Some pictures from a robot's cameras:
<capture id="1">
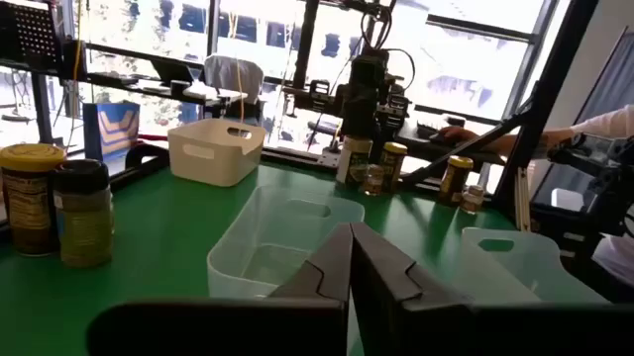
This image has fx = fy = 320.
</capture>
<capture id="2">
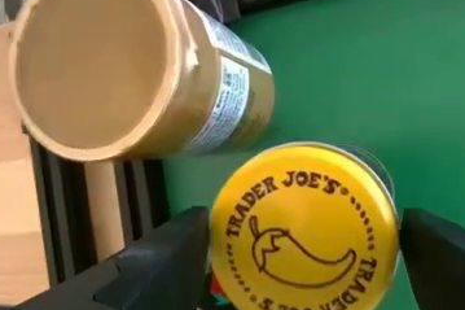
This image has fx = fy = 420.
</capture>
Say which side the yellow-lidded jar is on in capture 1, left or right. left
